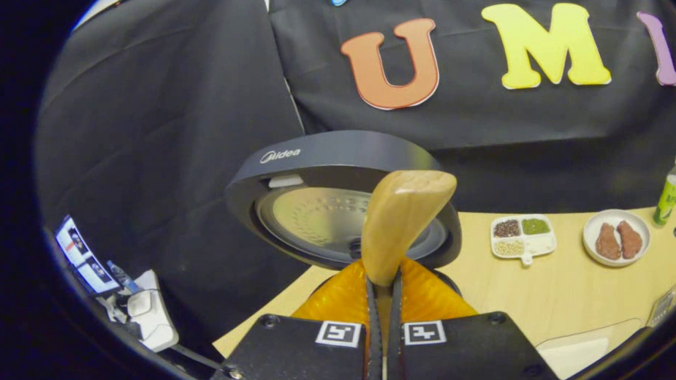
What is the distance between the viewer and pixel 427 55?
1.752 ft

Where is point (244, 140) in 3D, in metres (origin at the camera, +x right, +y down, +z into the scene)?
(-0.373, -0.206, 0.855)

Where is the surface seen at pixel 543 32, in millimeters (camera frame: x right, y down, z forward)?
(542, -483, 304)

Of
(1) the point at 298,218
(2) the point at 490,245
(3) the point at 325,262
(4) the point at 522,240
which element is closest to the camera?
(1) the point at 298,218

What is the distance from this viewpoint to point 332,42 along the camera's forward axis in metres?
0.616

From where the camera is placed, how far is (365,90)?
0.665 metres

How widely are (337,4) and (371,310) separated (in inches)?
33.64

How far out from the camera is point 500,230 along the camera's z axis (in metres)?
0.483

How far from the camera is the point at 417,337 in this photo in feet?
0.196

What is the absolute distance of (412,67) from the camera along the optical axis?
1.891ft

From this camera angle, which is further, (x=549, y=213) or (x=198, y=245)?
(x=198, y=245)

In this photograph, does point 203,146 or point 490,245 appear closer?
point 490,245

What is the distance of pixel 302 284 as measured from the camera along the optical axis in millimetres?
573

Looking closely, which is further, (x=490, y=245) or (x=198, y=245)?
(x=198, y=245)

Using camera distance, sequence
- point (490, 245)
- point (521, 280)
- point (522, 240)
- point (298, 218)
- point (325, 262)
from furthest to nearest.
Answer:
point (490, 245) > point (522, 240) > point (521, 280) > point (325, 262) > point (298, 218)

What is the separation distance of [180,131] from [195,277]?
72.1 centimetres

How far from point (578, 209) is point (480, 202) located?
0.377m

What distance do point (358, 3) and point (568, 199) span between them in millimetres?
998

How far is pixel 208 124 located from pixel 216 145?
4.25 inches

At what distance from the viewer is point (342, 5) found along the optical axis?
534 millimetres

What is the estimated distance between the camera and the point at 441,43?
1.633 ft

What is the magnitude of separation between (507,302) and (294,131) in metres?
0.828

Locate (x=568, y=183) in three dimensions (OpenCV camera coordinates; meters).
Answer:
(0.695, 0.005, 0.463)
